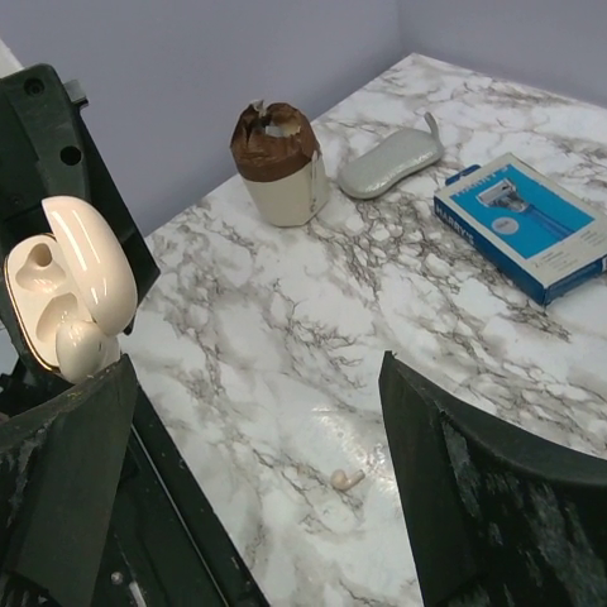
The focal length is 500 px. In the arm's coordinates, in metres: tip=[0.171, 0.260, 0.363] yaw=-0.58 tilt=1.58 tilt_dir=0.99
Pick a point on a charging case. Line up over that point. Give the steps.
Charging case: at (52, 283)
Going straight down, the gripper lands at: (389, 594)
Offset right in the image ≈ -0.065 m
Offset up in the image ≈ 0.032 m
Image right, in the arm's axes = (cos(yaw), sin(yaw)) = (cos(-0.58), sin(-0.58)) = (0.836, -0.548)
Image up, in the arm's axes = (-sin(yaw), cos(yaw)) = (0.548, 0.836)
Move = offset right · image right + offset up · image up = -0.065 · (0.836, -0.548) + 0.032 · (0.548, 0.836) = (-0.037, 0.062) m
Target = tip + move = (0.171, 0.260) + (-0.037, 0.062) = (0.134, 0.322) m
Length of the move = √((-0.037)² + 0.062²) = 0.072 m
Lined up already (within 0.02 m)? 0.072 ≥ 0.02, so no
